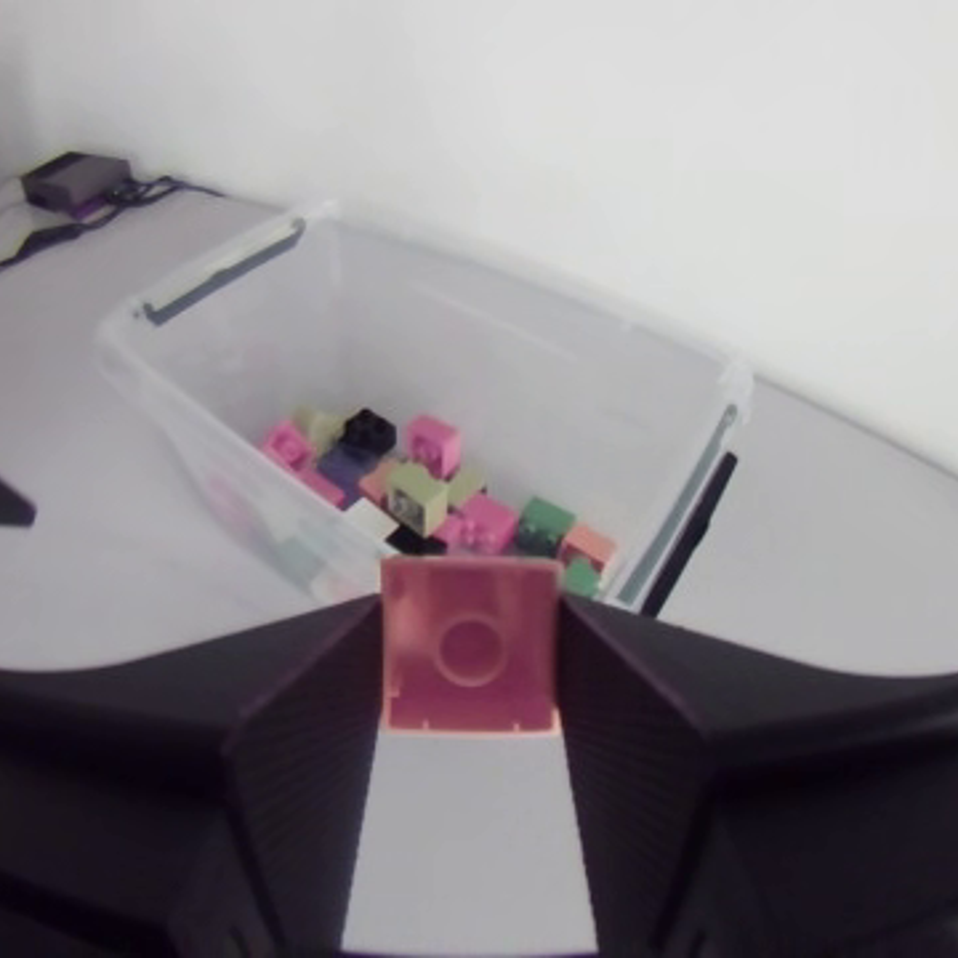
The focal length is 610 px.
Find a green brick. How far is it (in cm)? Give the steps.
Location: (416, 496)
Edge pixels: (389, 474), (442, 519)
Apparent size = sqrt((442 - 389)^2 + (519 - 474)^2) = 70 px
Physical size ≈ 4.0 cm
Distance = focal length * physical size / apparent size = 610 * 4.0 / 70 = 34.9 cm
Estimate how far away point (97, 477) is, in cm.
41.4
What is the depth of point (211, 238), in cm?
67.5
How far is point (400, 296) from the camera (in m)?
0.362
